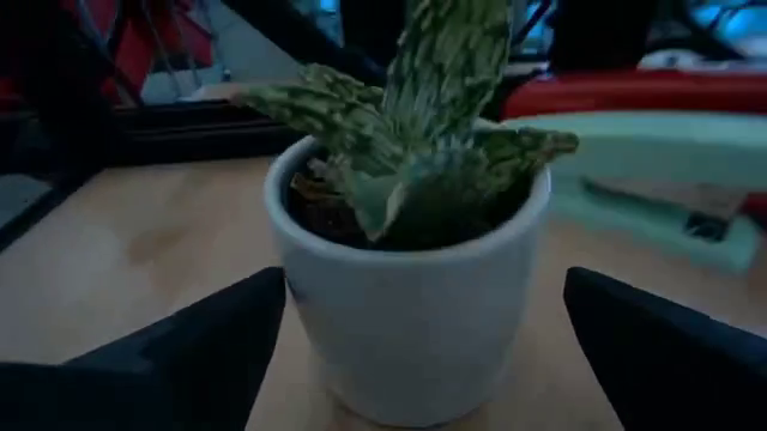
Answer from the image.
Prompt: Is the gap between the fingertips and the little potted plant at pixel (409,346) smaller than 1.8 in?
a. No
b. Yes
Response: b

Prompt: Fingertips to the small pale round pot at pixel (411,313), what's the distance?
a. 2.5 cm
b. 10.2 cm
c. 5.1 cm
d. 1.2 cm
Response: a

